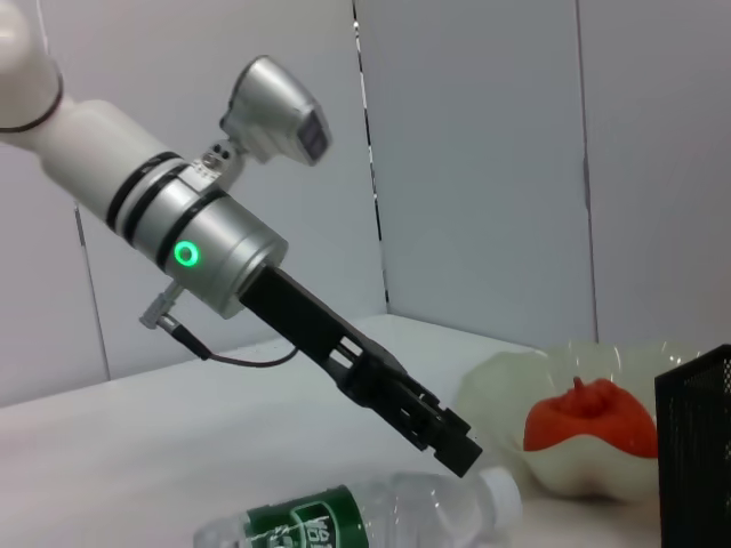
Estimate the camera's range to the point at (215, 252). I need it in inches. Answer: Around 15.2 inches
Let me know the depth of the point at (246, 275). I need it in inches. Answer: Around 15.3 inches
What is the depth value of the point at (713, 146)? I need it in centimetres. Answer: Around 56.1 centimetres
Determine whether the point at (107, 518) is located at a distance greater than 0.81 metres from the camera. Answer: No
